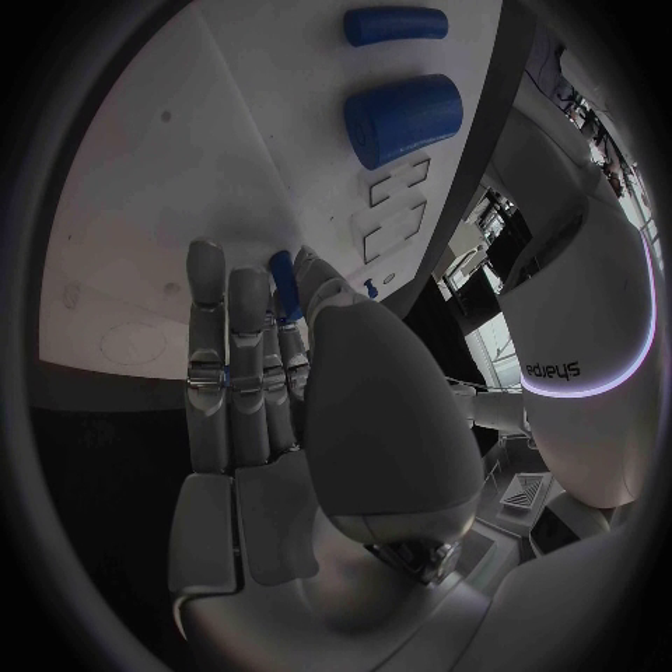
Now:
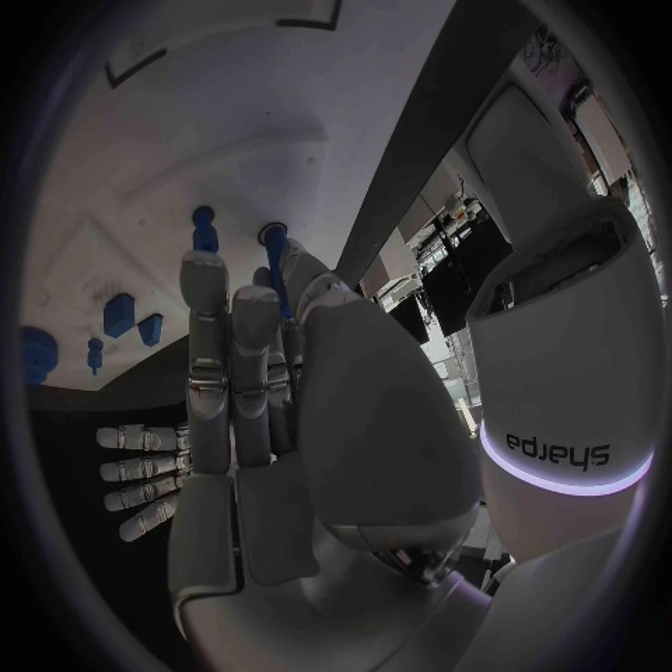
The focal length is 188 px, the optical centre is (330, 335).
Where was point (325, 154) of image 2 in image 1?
[412, 243]
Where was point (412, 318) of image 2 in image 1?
[483, 291]
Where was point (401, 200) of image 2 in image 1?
[449, 232]
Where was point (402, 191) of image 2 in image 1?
[449, 229]
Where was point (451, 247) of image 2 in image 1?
[507, 216]
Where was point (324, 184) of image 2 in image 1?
[411, 251]
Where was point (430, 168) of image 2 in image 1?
[463, 212]
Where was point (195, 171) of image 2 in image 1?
[370, 269]
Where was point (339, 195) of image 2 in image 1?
[417, 251]
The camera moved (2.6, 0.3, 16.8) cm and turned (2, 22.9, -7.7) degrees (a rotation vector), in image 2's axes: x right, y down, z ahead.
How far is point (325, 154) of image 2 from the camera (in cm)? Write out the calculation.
Match in image 1: (412, 243)
Lens distortion: too large to triangulate
Estimated depth ~ 9.0 cm
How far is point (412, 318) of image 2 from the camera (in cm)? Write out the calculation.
Match in image 1: (483, 291)
Lens distortion: too large to triangulate
Estimated depth ~ 144.4 cm
